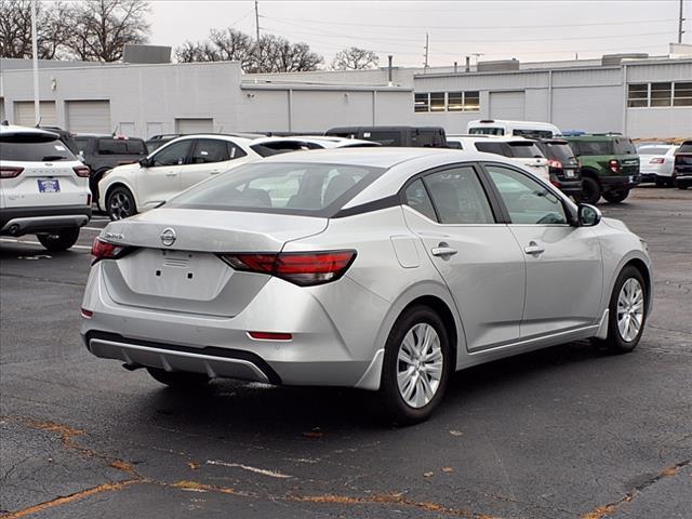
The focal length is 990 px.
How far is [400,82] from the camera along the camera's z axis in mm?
63250

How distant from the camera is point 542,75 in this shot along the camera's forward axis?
176 feet

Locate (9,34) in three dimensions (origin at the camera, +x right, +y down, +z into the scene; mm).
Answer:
(-24023, -16080, 70688)

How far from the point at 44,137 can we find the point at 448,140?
11064 mm

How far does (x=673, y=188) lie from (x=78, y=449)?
30.5 meters

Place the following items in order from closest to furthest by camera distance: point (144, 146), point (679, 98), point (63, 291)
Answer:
1. point (63, 291)
2. point (144, 146)
3. point (679, 98)

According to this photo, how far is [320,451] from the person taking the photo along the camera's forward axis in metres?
5.37

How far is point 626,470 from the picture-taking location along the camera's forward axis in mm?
4984

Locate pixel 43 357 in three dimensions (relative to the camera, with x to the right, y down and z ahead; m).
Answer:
(-2.38, 0.77, 7.81)

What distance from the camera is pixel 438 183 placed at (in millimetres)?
6293

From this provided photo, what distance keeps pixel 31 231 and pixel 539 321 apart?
9.18 metres

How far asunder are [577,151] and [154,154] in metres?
12.0

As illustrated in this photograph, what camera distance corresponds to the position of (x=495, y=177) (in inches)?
268

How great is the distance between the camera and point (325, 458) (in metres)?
5.23

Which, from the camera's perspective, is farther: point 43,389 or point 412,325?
point 43,389

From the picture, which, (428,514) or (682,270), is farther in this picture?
(682,270)

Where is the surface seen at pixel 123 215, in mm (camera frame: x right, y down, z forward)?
(-4337, -855, 19344)

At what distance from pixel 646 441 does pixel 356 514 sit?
74.9 inches

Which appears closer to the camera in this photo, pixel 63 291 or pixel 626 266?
pixel 626 266

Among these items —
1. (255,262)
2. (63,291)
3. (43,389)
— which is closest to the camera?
(255,262)

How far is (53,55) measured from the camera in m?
75.6

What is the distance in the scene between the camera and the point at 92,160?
2458 centimetres

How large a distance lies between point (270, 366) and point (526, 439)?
59.2 inches
